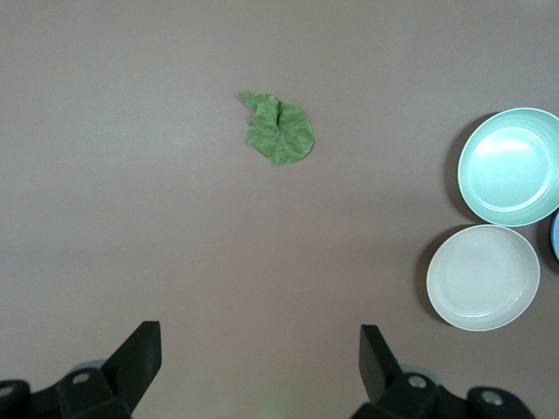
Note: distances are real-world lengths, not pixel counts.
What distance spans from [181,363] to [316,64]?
61.4 centimetres

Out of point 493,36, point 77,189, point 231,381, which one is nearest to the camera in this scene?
point 493,36

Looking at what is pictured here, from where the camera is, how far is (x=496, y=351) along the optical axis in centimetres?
64.2

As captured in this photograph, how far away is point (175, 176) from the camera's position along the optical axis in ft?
1.989

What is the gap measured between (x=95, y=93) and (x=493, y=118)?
2.207ft

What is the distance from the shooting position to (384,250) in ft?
2.027

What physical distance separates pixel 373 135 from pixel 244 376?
1.702ft

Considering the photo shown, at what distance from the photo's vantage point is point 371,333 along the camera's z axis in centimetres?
13.7

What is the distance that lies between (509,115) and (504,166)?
0.084 meters

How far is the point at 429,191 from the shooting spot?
1.961 ft

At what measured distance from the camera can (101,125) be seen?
59.4cm

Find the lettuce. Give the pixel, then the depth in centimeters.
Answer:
(280, 131), 58.1 centimeters

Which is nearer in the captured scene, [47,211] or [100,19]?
[100,19]

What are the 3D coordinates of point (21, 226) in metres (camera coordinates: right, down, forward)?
(-0.488, 0.025, 0.628)

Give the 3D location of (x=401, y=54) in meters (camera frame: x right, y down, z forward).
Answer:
(0.199, -0.265, 0.562)

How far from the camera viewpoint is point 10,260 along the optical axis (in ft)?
2.098

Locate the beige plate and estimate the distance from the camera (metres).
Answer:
(483, 276), 0.613 metres

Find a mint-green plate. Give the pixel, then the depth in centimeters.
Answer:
[511,166], 57.9 centimeters

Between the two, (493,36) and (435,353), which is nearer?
(493,36)

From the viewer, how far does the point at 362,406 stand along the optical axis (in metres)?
0.089
